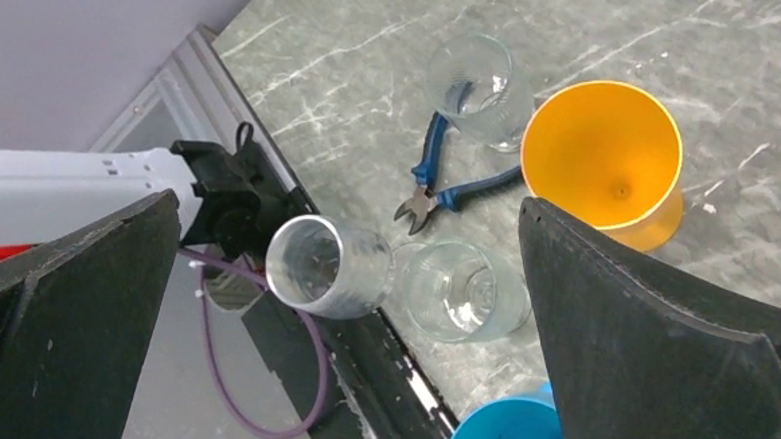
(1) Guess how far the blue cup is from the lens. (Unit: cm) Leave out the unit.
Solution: 33.7
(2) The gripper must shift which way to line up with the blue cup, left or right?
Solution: right
